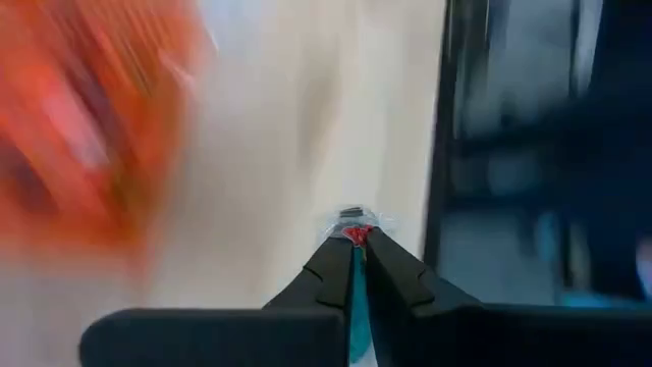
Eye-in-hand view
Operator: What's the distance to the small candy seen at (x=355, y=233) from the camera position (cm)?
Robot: The small candy seen at (x=355, y=233) sits about 10 cm away.
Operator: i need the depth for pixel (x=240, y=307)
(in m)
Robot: The camera is 0.24 m from pixel (x=240, y=307).
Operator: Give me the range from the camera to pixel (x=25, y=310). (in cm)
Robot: It's roughly 19 cm from the lens.
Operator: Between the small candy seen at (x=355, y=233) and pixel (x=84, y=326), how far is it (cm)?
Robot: About 20 cm.
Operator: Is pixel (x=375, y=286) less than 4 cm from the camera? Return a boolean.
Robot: false
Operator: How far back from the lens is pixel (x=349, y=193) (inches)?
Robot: Roughly 11 in from the viewpoint.
